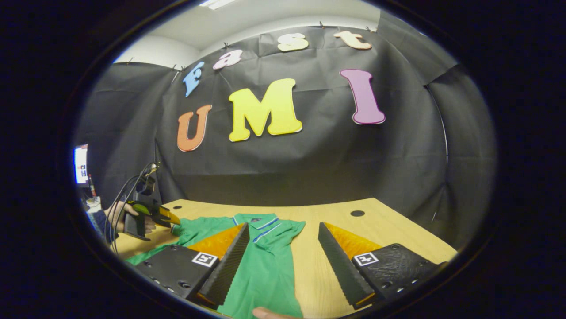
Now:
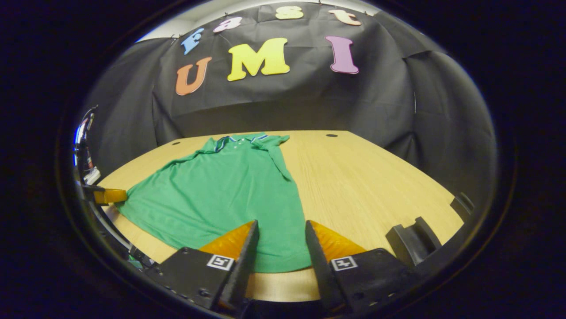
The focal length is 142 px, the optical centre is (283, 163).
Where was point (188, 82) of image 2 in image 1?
[189, 136]
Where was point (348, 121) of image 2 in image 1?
[375, 184]
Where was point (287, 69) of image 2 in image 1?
[299, 126]
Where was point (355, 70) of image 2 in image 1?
[381, 117]
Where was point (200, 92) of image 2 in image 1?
[201, 152]
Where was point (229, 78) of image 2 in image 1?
[231, 137]
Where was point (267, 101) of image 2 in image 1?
[278, 171]
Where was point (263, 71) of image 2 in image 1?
[270, 129]
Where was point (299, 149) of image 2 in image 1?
[317, 253]
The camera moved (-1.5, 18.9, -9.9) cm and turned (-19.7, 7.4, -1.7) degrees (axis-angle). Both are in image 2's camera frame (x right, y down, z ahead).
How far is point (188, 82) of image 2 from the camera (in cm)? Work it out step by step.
In image 1: (189, 136)
Lens distortion: too large to triangulate
Depth ≈ 62.7 cm
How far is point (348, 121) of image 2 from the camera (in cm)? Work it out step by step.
In image 1: (375, 184)
Lens distortion: too large to triangulate
Depth ≈ 66.7 cm
